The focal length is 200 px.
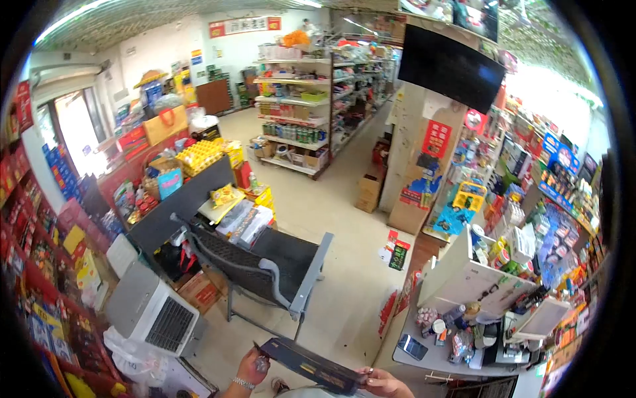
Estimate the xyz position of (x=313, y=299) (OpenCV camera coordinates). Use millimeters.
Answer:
(60, 756, 1419)

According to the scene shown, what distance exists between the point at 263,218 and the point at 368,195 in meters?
1.234

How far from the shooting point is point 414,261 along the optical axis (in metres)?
1.769

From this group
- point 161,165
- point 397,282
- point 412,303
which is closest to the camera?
point 412,303

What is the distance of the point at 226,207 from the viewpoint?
1.329 metres

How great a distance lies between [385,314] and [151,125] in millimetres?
2334

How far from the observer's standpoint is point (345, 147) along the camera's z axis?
10.666 feet

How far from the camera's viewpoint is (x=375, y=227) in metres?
2.283

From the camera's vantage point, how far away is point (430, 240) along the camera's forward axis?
2.068 m

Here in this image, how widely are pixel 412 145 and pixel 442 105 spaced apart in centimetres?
43.6

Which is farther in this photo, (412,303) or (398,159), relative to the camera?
(398,159)

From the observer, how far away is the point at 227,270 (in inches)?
41.13

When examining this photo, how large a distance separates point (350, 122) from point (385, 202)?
73.94 inches

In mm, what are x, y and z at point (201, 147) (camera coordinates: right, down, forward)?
(-803, -402, 1383)

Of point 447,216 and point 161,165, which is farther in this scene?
point 447,216

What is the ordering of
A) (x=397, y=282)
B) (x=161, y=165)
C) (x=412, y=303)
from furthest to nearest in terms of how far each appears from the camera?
(x=397, y=282)
(x=161, y=165)
(x=412, y=303)

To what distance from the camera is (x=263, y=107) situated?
2.362m

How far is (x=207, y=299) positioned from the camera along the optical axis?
49.45 inches

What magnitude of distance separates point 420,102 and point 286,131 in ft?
5.478

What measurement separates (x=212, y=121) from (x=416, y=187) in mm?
1888

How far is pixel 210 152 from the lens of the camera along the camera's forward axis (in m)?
1.329

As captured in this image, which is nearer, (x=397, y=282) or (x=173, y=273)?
(x=173, y=273)

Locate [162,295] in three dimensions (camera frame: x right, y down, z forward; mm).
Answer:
(-742, 494, 776)
